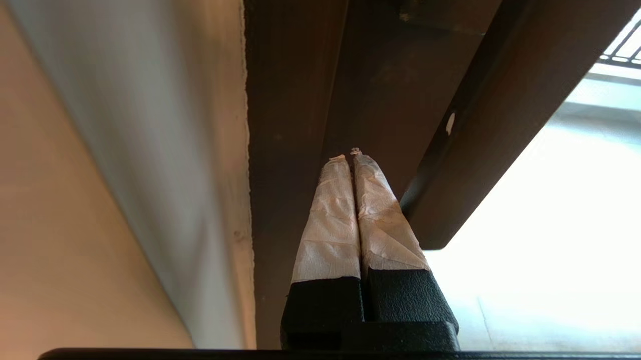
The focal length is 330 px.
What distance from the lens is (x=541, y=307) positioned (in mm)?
1212

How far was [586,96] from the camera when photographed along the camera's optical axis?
1.994 meters

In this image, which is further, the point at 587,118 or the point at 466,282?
the point at 587,118

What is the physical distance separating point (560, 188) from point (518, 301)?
2.591 feet

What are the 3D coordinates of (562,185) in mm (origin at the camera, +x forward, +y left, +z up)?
(1683, -1256, -9)

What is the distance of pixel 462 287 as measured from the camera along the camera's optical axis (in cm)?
122.2

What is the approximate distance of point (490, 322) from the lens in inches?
45.11

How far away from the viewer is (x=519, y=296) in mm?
1230

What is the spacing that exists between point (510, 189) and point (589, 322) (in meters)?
0.647

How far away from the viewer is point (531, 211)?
60.63 inches

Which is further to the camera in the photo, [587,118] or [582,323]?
[587,118]

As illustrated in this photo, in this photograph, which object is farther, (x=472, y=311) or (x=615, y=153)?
(x=615, y=153)

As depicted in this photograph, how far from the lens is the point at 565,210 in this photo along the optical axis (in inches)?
61.96

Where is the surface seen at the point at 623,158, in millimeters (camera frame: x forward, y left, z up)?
(1889, -1772, 151)

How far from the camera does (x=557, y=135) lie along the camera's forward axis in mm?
1939

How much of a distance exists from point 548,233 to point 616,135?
111.5 cm

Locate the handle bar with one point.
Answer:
(481, 130)

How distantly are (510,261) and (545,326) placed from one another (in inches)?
10.31
